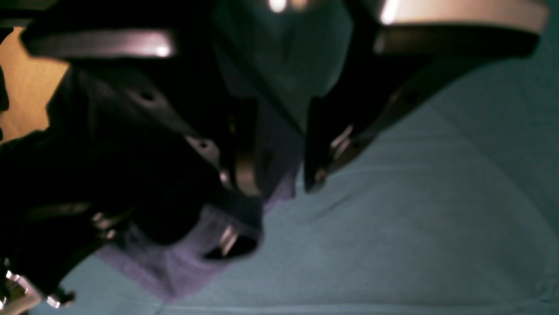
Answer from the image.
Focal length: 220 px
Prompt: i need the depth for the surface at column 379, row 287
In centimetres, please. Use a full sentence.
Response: Seen from the camera, the surface at column 379, row 287 lies at a depth of 21.1 cm.

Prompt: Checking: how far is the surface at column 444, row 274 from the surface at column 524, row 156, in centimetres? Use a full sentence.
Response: The Euclidean distance from the surface at column 444, row 274 to the surface at column 524, row 156 measures 10.9 cm.

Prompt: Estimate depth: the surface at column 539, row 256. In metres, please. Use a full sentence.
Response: Looking through the camera, the surface at column 539, row 256 is about 0.173 m away.

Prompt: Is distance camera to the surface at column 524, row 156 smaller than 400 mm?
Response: yep

